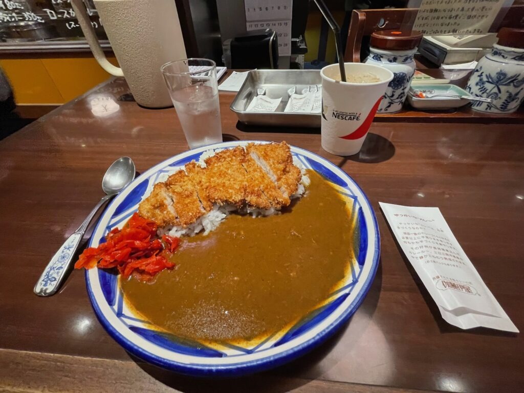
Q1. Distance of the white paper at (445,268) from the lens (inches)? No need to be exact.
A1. The white paper at (445,268) sits about 10 inches away.

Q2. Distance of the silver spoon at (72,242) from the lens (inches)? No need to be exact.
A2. The silver spoon at (72,242) sits about 12 inches away.

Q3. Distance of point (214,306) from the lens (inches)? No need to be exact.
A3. Point (214,306) sits about 10 inches away.

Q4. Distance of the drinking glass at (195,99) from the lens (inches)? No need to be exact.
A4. The drinking glass at (195,99) sits about 16 inches away.

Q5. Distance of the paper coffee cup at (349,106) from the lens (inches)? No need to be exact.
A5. The paper coffee cup at (349,106) sits about 14 inches away.

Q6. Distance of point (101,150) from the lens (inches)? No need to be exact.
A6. Point (101,150) sits about 17 inches away.

